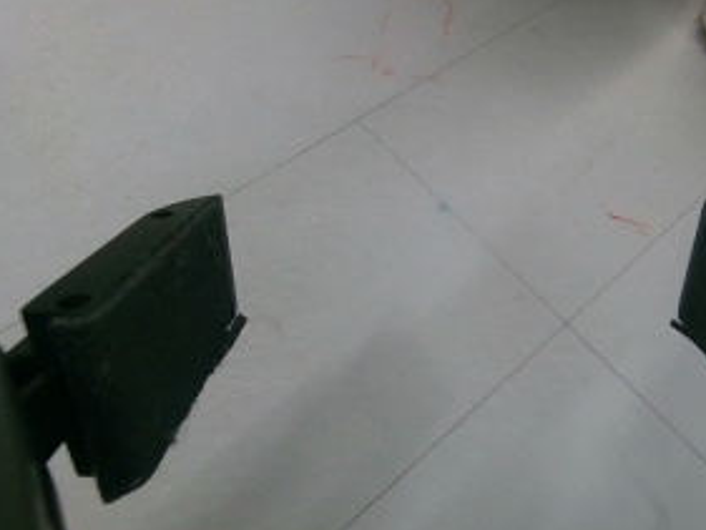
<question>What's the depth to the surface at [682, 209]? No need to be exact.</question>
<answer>Roughly 163 millimeters from the viewpoint.</answer>
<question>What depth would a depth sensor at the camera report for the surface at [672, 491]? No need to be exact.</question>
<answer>It's about 124 millimeters away.</answer>
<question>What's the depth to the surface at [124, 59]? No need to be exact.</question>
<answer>194 millimeters from the camera.</answer>
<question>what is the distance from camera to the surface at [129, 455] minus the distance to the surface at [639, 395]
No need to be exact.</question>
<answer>I'd say -62 millimeters.</answer>
